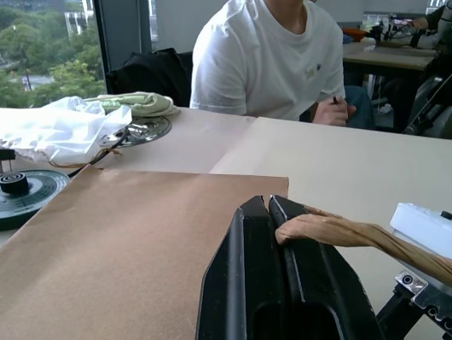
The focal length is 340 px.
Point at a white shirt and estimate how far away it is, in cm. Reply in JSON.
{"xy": [265, 53], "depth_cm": 80.4}
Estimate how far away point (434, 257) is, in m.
0.067
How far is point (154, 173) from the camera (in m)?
0.216
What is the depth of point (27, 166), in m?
0.440
